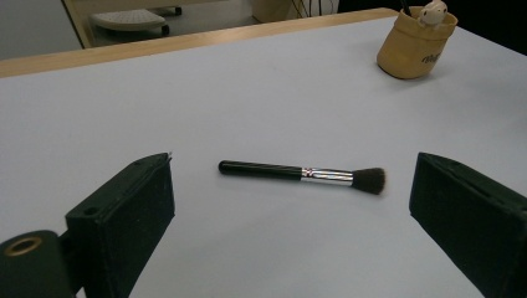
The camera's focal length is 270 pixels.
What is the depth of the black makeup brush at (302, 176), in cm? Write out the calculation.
Actual span ≈ 14.3 cm
Edge pixels: (222, 173), (385, 181)
Span in the image = sqrt((385 - 222)^2 + (181 - 173)^2) = 163 px
Distance from the camera = focal length * actual span / span in the image = 270 * 14.3 / 163 = 23.7 cm
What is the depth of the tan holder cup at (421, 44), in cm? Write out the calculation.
Actual span ≈ 7.2 cm
Edge pixels: (392, 29), (439, 54)
Span in the image = sqrt((439 - 392)^2 + (54 - 29)^2) = 53 px
Distance from the camera = focal length * actual span / span in the image = 270 * 7.2 / 53 = 36.7 cm
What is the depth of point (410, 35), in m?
0.349
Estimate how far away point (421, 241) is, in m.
0.210
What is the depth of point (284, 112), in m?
0.313
